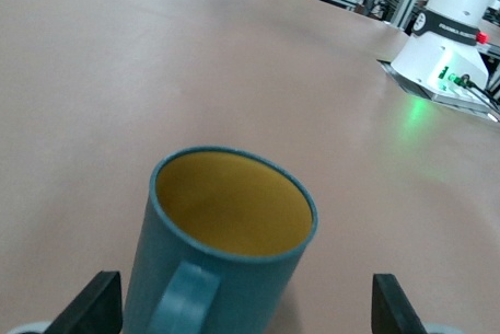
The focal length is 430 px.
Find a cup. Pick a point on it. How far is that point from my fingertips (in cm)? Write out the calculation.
Where the fingertips would meet: pixel (248, 281), depth ≈ 16.4 cm
Cup: pixel (231, 222), depth ≈ 23.6 cm
Ahead = object depth - fingertip depth = 23.6 - 16.4 = 7.2 cm
Right of the fingertips ≈ -1.4 cm
Down from the fingertips ≈ -0.5 cm
Total distance = √(ahead² + right² + down²) = √(7.2² + (-1.4)² + (-0.5)²) = 7.4 cm
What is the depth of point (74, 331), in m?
0.12
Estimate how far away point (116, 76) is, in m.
0.49
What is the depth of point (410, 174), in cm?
50.6
